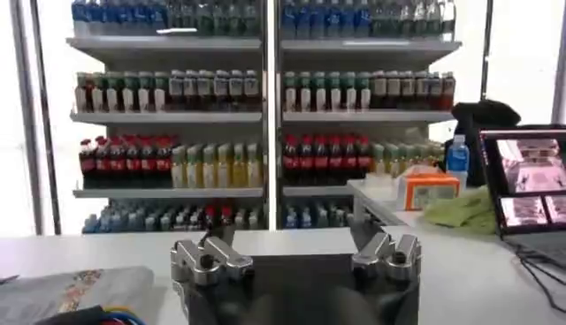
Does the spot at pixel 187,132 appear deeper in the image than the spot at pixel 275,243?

Yes

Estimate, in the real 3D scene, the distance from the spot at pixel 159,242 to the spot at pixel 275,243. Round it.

Approximately 0.2 metres.

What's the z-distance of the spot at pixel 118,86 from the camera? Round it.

1.4 metres, roughly.

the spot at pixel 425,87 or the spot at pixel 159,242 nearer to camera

The closer one is the spot at pixel 159,242.

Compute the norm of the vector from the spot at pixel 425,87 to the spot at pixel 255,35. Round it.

I get 0.9 metres.

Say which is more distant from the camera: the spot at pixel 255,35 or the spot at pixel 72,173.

The farther one is the spot at pixel 72,173.

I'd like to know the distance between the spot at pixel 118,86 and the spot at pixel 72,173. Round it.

Just about 1.0 metres.

